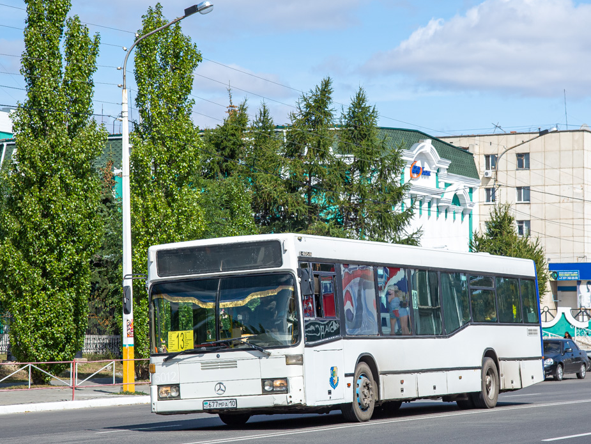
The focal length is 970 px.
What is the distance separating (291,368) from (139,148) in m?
18.7

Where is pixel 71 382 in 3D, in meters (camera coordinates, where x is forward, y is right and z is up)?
(26.89, -6.21, -4.44)

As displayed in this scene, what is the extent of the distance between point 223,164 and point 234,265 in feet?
124

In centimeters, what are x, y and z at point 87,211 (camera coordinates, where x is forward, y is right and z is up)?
(2999, -643, 33)

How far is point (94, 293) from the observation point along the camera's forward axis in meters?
40.7

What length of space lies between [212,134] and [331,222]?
12373 mm

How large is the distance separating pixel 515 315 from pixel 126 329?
34.3 ft

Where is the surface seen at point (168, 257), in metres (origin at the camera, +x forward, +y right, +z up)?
(14.95, -1.96, -0.55)

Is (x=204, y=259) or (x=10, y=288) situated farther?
(x=10, y=288)

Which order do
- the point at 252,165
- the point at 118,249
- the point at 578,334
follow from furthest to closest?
1. the point at 578,334
2. the point at 252,165
3. the point at 118,249

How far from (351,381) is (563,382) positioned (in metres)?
21.4

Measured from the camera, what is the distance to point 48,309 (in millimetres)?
29157

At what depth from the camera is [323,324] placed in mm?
14643

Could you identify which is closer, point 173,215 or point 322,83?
point 173,215

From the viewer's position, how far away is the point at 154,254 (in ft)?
49.5

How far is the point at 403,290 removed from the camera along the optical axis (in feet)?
55.5

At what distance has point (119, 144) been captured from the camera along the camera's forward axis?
172ft

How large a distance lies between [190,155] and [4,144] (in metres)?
20.7

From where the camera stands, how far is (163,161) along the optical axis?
3146cm

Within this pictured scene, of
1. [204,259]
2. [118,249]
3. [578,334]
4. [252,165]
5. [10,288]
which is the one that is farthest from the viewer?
[578,334]

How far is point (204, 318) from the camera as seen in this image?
14438 millimetres

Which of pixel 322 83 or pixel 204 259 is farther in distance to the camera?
pixel 322 83

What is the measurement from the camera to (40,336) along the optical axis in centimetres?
2913
